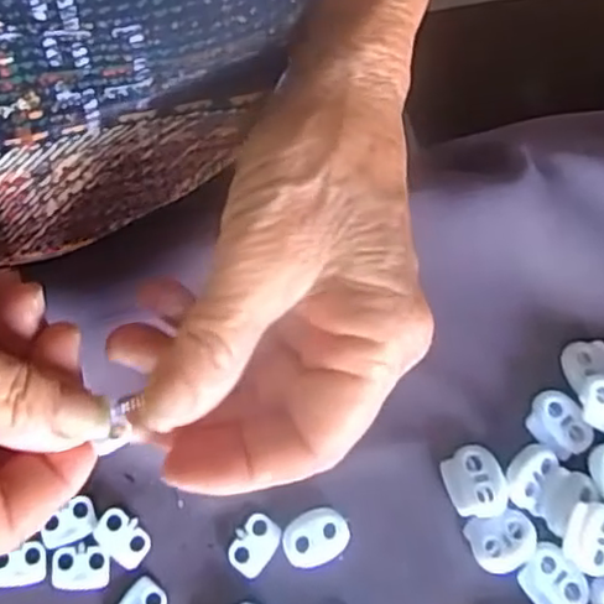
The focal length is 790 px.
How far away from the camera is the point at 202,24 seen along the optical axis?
20.7 centimetres

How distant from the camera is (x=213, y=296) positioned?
0.22 metres

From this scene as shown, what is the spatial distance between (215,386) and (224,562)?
0.08m

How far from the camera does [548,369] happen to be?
31.3cm

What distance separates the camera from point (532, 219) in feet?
1.04

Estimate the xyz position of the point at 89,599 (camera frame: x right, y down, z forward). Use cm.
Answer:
(-7.0, 9.4, 26.8)

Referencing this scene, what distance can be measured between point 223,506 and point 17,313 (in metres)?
0.10

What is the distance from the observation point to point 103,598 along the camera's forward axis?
0.27 meters

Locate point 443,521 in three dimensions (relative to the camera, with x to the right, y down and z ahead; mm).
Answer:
(46, 72, 296)

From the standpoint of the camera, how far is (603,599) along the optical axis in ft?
0.96

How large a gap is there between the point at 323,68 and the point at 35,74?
0.274 feet

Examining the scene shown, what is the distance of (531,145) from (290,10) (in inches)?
5.52

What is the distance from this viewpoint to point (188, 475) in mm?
230

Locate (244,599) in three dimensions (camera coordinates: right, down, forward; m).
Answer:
(-0.021, 0.094, 0.276)

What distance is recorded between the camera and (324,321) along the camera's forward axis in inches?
8.87

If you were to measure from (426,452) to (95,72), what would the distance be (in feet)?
0.58

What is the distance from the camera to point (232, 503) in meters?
0.28

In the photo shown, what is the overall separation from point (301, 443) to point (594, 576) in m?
0.12
